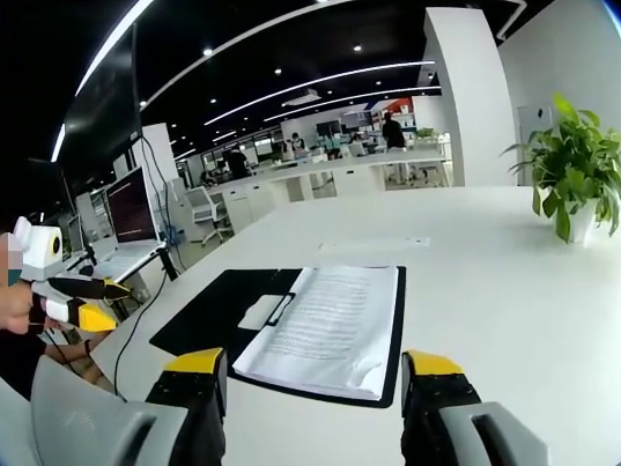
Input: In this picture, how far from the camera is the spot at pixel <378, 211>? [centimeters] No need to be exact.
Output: Looks like 88 cm.
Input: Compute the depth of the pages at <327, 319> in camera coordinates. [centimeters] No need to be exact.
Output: Close to 38 cm.
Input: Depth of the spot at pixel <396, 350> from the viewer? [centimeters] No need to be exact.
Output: Estimated at 29 cm.
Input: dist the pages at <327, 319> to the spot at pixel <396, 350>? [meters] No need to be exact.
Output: Around 0.13 m.
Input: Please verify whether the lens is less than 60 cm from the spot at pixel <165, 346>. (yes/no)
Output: yes
